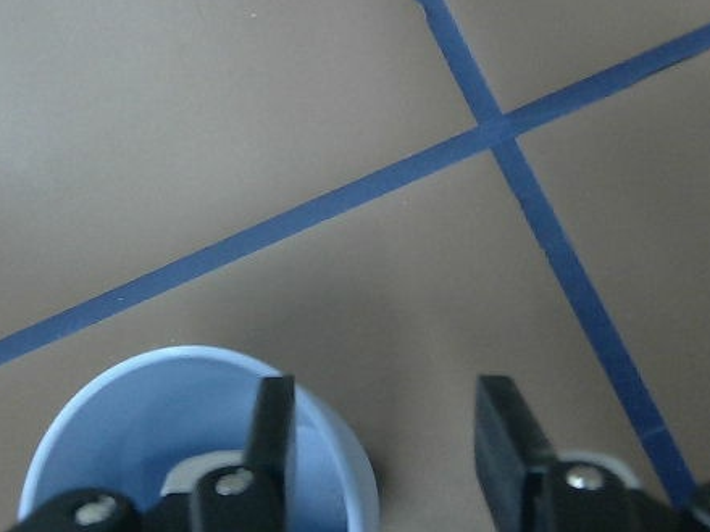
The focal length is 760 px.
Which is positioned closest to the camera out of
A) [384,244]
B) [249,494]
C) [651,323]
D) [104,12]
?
[249,494]

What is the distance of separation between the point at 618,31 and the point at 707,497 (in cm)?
21.1

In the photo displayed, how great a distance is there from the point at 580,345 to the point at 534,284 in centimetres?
2.5

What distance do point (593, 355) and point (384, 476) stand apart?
8.1 cm

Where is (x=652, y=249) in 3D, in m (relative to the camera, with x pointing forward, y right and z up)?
(0.261, 0.102, 0.006)

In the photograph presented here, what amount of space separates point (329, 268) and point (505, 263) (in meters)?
0.063

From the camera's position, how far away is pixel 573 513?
10.5cm

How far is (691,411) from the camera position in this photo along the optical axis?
249mm

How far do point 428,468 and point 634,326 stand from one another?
0.084 metres

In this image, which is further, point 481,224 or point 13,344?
point 13,344

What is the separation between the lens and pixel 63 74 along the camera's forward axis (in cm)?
31.4

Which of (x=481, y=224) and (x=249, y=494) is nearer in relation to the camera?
(x=249, y=494)

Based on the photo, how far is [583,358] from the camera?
0.845 ft

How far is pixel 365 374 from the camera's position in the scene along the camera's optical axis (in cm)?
26.8

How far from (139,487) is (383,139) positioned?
5.84 inches

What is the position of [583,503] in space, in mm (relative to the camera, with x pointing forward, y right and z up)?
(107, 32, -33)

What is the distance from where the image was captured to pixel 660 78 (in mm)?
271

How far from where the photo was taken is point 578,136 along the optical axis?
0.272 meters

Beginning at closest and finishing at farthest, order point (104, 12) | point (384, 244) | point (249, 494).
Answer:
point (249, 494) → point (384, 244) → point (104, 12)

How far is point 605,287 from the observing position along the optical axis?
26.0 centimetres

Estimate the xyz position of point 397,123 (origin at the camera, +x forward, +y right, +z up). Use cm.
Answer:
(28.5, 1.6, 5.4)

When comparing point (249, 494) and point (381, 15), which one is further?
point (381, 15)

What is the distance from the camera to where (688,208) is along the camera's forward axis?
10.28 inches
